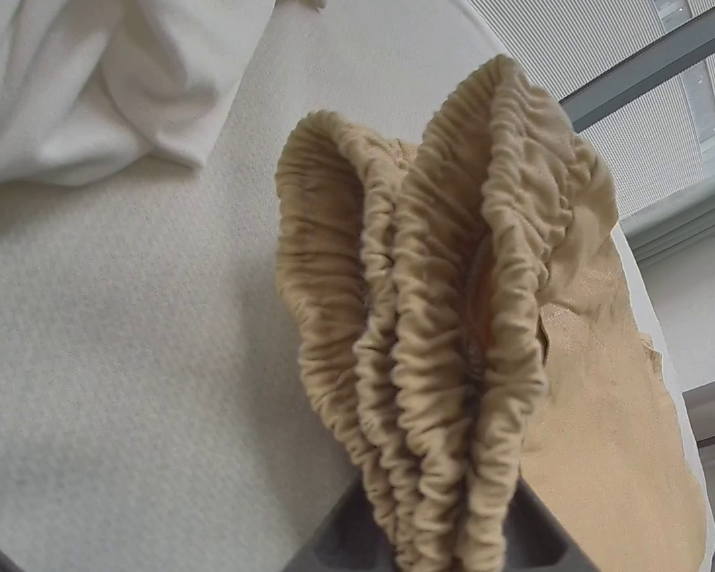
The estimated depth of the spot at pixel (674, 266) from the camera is 1399 mm.
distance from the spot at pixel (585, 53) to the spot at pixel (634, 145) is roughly 463 mm
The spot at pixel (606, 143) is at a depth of 1098 mm.
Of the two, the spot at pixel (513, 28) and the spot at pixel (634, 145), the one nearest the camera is the spot at pixel (513, 28).
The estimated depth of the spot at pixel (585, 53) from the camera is 904 mm.
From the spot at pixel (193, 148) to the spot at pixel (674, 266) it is 2228 mm.
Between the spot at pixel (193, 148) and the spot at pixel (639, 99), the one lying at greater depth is the spot at pixel (639, 99).
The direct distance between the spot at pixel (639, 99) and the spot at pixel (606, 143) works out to 237 mm.
